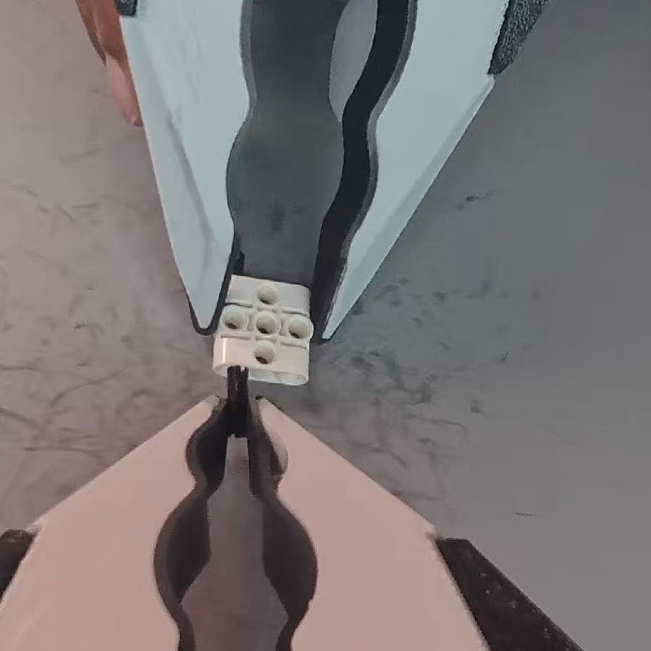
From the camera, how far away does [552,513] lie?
17.1cm

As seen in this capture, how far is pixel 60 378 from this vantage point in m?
0.156

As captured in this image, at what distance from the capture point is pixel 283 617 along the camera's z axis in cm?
14.3

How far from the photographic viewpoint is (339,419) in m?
0.168

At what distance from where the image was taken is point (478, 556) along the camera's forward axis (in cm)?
9.1

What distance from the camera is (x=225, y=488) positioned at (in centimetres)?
15.4

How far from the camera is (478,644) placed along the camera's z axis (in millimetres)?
75

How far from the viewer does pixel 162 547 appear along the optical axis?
0.087 metres
